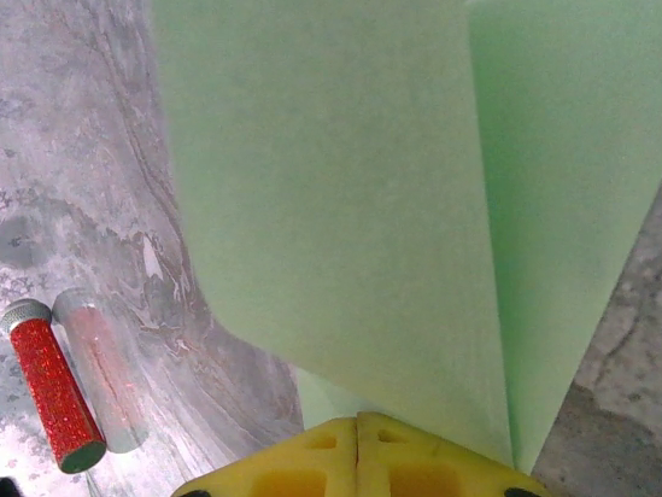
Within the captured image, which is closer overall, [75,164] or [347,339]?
[347,339]

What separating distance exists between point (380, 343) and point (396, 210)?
0.98 inches

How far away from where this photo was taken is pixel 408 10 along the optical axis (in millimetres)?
65

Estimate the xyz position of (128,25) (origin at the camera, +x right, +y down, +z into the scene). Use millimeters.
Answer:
(-67, -74, 160)

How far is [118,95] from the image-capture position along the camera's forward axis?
0.185 m

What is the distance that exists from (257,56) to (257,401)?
0.096 metres

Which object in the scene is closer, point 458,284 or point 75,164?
point 458,284

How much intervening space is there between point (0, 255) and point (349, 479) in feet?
2.364

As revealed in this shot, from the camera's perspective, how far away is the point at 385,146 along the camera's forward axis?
0.235 feet

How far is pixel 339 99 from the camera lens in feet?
0.248

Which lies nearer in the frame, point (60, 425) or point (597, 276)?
point (597, 276)

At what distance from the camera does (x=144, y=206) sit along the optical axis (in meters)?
0.188

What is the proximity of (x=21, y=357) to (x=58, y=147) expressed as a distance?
0.294m

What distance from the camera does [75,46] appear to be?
0.730ft

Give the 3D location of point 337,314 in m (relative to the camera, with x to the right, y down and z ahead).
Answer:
(0.001, 0.012, 0.089)

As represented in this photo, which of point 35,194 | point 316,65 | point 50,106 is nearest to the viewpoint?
point 316,65

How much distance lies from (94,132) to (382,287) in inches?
7.89

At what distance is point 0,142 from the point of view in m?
0.638

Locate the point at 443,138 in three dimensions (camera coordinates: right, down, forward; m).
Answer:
(0.016, -0.015, 0.065)

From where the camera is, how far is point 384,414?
0.090 m

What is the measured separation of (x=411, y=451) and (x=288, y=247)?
44 millimetres

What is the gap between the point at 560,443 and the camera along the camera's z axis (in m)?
0.061

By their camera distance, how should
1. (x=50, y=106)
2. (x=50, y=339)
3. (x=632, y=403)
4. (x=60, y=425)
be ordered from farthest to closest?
(x=50, y=339), (x=60, y=425), (x=50, y=106), (x=632, y=403)
